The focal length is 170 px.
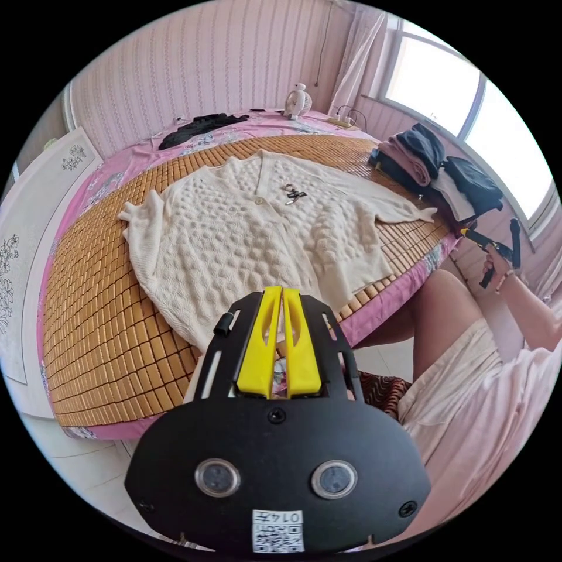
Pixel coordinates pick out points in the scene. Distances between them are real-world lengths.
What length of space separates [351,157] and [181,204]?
0.887 m

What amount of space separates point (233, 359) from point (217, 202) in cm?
48.6

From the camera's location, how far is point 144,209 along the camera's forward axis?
38.5 centimetres

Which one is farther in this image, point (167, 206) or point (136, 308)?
point (167, 206)

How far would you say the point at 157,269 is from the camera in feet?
1.036

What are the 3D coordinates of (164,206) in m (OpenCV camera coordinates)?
(-0.371, -0.252, 0.402)

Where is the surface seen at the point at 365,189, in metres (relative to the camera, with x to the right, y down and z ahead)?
(0.328, -0.386, 0.547)

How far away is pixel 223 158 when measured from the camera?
0.581 m

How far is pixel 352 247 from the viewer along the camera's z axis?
1.304 ft

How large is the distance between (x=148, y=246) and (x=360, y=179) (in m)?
0.806

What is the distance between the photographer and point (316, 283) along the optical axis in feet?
1.109

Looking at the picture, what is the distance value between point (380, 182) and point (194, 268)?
83.7 centimetres

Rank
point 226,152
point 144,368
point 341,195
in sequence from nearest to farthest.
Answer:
point 144,368
point 341,195
point 226,152

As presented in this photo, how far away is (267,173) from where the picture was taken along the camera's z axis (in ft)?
1.720

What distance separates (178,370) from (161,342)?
68mm

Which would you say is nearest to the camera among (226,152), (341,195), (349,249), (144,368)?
(144,368)

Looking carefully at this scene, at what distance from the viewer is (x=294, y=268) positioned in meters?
0.341

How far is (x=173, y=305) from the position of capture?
0.932ft

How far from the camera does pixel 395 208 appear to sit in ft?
1.694

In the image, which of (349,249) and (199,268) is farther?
(349,249)

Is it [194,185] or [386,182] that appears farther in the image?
[386,182]

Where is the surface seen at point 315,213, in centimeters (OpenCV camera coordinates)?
(9.3, -20.7, 43.5)

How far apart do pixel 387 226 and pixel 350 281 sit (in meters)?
0.295
